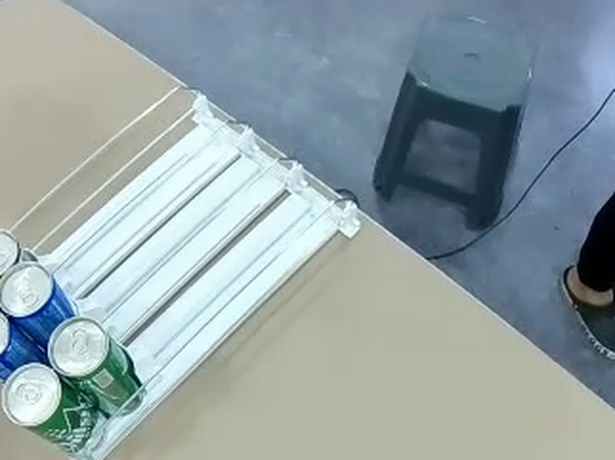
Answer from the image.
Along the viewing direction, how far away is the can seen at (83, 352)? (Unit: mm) 533 mm
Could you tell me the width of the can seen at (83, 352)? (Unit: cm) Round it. 5 cm
